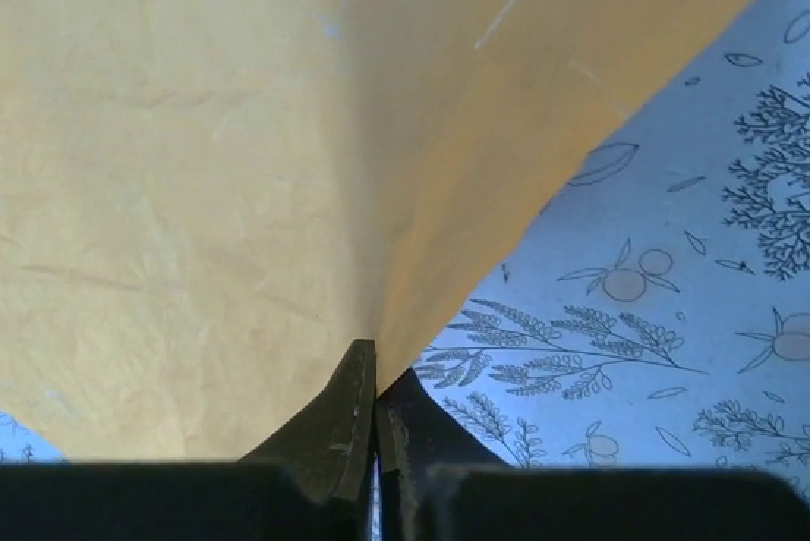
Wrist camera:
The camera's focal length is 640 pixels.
remaining stroke from the gripper tips to the paper at (166, 150) (mm): 88
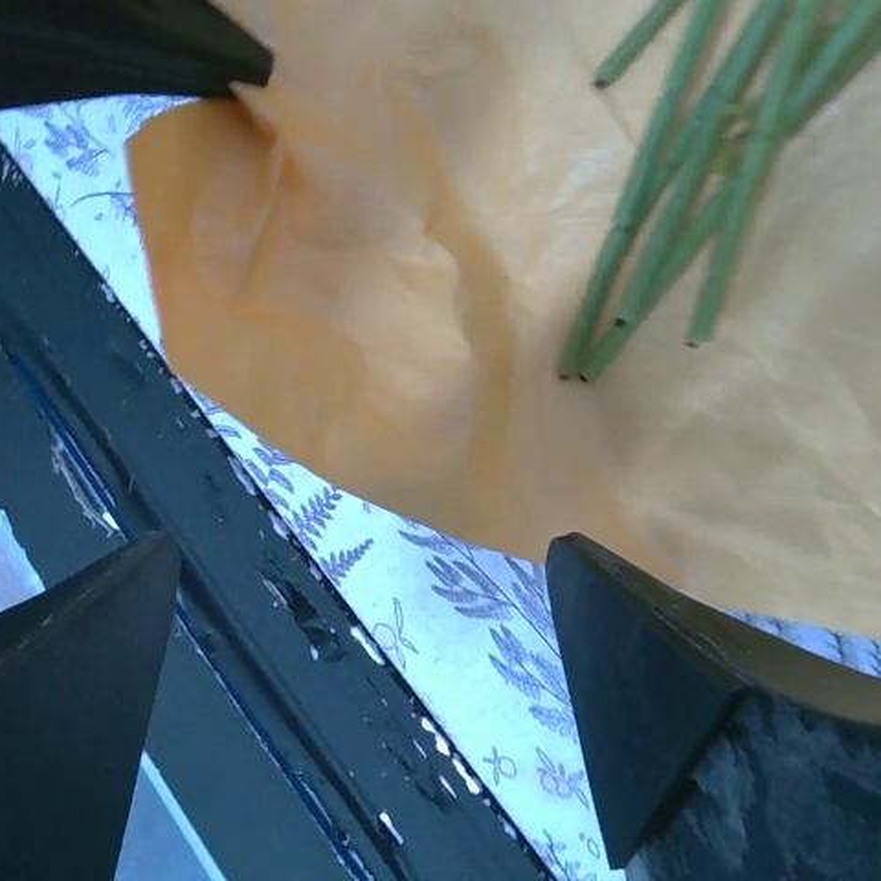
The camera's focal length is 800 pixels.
remaining stroke from the gripper tips to the paper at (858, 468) (mm): 27
